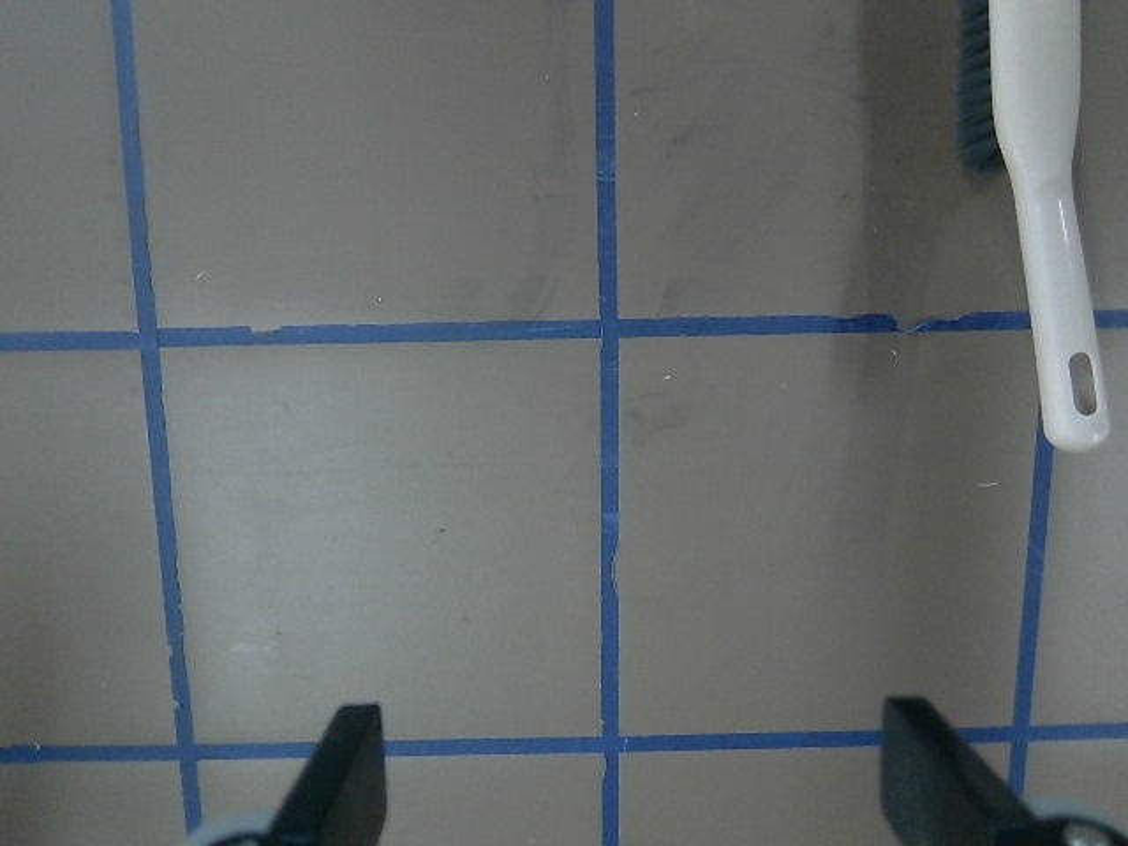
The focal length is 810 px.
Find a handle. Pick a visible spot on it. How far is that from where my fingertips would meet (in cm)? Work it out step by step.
Where the fingertips would meet: pixel (629, 723), depth ≈ 16.0 cm
Handle: pixel (1067, 353), depth ≈ 36.1 cm
Ahead = object depth − fingertip depth = 36.1 − 16.0 = 20.1 cm
Right of the fingertips ≈ 20.8 cm
Down from the fingertips ≈ -8.9 cm
Distance = √(ahead² + right² + down²) = √(20.1² + 20.8² + (-8.9)²) = 30.3 cm
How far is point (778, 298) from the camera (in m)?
0.43
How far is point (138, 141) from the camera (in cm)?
41.7
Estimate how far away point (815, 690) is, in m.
0.47
